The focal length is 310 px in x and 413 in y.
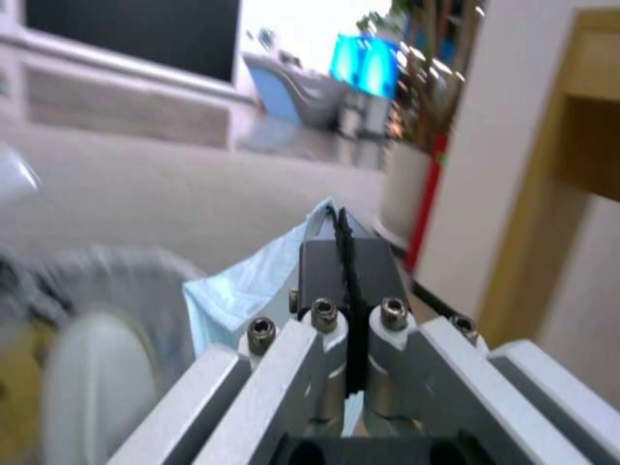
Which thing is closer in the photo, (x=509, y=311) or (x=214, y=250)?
(x=509, y=311)

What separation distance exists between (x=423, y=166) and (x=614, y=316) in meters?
0.913

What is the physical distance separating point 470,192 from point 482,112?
23.8 centimetres

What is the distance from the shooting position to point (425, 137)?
1750 mm

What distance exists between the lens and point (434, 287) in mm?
1396

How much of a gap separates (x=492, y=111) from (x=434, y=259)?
1.663 feet

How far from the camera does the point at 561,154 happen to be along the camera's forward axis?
551 millimetres

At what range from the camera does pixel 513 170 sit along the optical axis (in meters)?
1.130

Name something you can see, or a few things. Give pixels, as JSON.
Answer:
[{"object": "bin", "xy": [97, 349]}, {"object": "tissue", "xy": [251, 296]}]

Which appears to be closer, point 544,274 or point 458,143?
point 544,274

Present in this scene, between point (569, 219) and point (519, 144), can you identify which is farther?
point (519, 144)

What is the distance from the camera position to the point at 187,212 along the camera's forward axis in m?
1.586

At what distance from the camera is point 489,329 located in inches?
24.35

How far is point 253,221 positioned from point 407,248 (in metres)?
0.858

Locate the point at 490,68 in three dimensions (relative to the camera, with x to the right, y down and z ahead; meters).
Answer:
(0.704, -0.476, 1.202)

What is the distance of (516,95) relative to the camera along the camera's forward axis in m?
1.125

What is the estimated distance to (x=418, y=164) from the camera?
5.458ft

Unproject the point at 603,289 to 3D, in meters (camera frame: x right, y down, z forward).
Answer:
(0.893, 0.132, 0.936)
